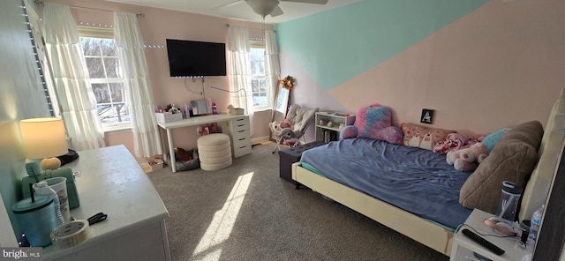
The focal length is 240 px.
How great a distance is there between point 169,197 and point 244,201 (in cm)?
90

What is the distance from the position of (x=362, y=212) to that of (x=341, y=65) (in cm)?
243

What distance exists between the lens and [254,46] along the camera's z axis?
4.56 meters

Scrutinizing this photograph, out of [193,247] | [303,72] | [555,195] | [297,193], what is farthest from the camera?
[303,72]

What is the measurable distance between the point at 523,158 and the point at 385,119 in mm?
1847

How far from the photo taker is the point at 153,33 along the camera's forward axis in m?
3.44

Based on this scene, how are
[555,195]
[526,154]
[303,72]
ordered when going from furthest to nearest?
[303,72] > [526,154] > [555,195]

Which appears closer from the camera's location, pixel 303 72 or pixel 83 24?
pixel 83 24

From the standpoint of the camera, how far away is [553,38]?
2.04 meters

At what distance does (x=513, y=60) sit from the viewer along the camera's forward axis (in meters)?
2.24

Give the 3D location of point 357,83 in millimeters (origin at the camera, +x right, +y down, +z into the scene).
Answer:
(1136, -719, 3598)

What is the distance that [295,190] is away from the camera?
286 cm

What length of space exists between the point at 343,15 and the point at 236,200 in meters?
3.04

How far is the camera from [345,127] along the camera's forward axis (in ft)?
11.4

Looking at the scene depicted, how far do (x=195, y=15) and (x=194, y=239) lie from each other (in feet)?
10.9

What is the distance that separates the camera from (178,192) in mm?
2857

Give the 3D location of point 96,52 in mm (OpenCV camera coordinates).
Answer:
(-2489, -1047, 3164)

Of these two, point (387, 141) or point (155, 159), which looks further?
point (155, 159)

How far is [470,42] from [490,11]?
305 millimetres

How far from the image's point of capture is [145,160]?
3684 mm

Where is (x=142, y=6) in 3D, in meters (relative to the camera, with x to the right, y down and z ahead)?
(-1.96, -1.74, 3.30)

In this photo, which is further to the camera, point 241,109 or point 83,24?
point 241,109

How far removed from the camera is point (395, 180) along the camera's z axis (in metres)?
2.02
